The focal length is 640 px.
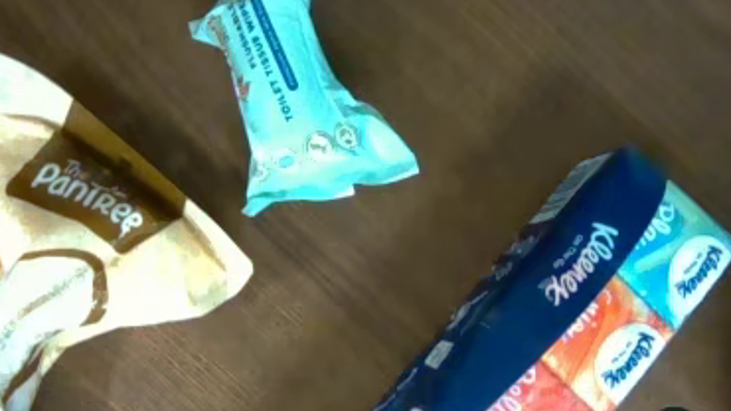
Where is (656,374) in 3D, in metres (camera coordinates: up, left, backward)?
(-0.091, -0.157, -0.350)

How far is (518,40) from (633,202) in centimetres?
11.4

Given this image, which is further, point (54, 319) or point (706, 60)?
point (706, 60)

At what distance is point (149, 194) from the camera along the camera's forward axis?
0.28 m

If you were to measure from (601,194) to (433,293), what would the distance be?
95 mm

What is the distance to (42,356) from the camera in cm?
27.8

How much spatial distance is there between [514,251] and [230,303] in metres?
0.14

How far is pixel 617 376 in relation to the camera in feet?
0.93

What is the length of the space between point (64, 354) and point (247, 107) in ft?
0.48

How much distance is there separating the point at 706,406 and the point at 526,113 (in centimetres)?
18.7

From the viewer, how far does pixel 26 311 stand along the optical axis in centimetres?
25.9

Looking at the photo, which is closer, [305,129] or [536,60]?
[305,129]

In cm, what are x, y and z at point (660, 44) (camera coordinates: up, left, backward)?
(9.1, -16.8, -37.4)

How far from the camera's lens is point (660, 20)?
1.234ft

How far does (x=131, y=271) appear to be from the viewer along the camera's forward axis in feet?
0.89

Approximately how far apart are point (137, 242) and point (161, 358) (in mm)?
66

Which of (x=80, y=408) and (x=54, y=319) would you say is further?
(x=80, y=408)

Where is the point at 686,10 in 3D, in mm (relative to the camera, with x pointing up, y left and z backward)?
(112, -185, -380)

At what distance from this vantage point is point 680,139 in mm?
369

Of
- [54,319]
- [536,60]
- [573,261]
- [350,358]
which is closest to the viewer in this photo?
[54,319]

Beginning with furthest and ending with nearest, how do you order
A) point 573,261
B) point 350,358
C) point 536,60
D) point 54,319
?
1. point 536,60
2. point 350,358
3. point 573,261
4. point 54,319

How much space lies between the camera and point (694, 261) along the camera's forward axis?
0.30 m

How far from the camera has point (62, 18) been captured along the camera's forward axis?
314 mm
